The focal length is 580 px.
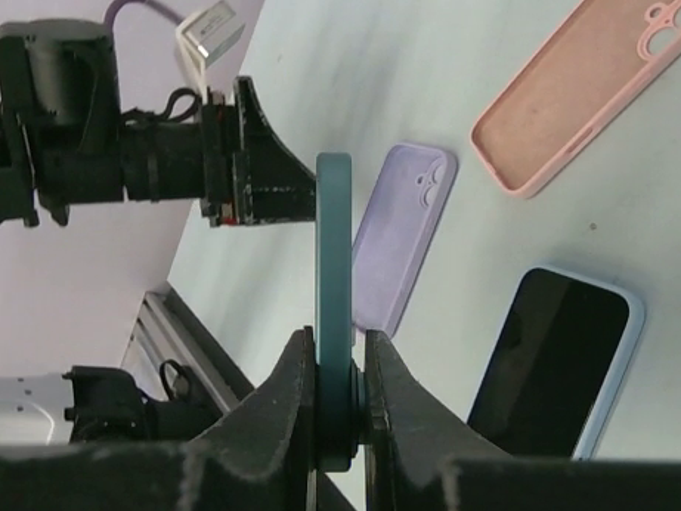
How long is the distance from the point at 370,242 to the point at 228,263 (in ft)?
0.826

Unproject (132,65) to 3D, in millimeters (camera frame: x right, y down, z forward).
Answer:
(-266, -242, 746)

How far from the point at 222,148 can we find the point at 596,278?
252 mm

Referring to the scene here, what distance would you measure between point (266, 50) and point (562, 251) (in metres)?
0.518

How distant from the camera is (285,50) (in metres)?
0.684

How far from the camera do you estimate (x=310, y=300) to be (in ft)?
1.720

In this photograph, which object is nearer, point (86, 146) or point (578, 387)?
point (578, 387)

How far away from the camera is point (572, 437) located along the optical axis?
290 mm

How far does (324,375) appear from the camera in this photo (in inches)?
4.55

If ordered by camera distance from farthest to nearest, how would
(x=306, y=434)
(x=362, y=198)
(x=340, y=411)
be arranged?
1. (x=362, y=198)
2. (x=340, y=411)
3. (x=306, y=434)

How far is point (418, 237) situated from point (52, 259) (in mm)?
567

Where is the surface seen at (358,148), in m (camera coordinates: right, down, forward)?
(0.016, -0.095, 0.520)

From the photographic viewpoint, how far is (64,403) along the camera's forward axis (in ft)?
1.661

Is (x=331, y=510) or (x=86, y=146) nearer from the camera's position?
(x=86, y=146)

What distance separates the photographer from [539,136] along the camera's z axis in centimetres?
36.0

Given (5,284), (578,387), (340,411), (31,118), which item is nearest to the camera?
(340,411)

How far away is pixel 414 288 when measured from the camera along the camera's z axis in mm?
423

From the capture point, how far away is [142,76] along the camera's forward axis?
75.5cm

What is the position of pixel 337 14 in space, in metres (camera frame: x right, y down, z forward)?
(-0.003, -0.251, 0.607)

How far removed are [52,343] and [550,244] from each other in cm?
72.1

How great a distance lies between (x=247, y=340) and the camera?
1.961ft

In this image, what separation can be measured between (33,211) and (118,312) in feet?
1.626

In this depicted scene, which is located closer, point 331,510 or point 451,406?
point 451,406
